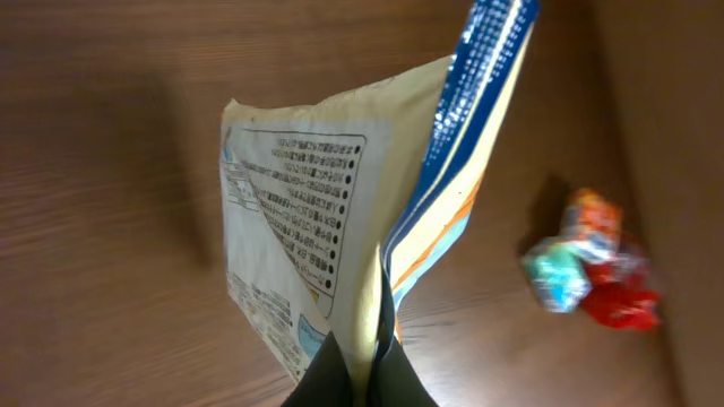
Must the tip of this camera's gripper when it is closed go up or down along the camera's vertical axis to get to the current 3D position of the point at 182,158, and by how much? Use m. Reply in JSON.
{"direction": "up", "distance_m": 0.069}

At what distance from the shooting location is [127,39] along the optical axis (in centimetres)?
27.9

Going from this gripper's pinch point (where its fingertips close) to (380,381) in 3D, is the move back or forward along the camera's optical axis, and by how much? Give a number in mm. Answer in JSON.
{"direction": "back", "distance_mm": 32}

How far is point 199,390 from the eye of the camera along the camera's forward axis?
275 millimetres

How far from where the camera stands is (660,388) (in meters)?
0.490

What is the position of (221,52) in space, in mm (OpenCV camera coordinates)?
(-115, -125, 306)

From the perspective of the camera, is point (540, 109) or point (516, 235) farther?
point (540, 109)

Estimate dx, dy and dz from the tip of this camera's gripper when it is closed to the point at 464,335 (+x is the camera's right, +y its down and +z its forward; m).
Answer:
(0.108, 0.101, 0.279)

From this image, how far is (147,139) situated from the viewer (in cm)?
27.8

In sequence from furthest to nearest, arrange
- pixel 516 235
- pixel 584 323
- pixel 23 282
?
pixel 584 323 > pixel 516 235 > pixel 23 282

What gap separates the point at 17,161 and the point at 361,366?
0.296 metres

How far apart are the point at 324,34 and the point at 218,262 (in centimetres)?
22.7

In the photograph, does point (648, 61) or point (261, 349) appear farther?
point (648, 61)

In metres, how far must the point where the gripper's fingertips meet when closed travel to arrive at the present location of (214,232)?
0.226

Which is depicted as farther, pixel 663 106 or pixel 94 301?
pixel 663 106

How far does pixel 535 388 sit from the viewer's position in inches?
15.93

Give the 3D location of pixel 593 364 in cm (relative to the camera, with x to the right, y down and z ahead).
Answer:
(28.7, 19.9, 44.4)

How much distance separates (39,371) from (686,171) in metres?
0.711

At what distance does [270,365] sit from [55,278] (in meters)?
0.165

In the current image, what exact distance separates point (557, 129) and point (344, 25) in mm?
293

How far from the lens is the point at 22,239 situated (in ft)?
0.798

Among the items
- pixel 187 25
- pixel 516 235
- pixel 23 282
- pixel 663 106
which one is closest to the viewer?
pixel 23 282

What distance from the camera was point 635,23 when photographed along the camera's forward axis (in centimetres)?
49.3

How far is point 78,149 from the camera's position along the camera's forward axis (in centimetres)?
26.0

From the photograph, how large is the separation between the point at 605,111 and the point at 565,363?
1.106 feet

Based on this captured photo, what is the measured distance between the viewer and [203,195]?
29.0 cm

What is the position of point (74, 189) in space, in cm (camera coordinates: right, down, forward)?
(-20.1, -0.9, 25.7)
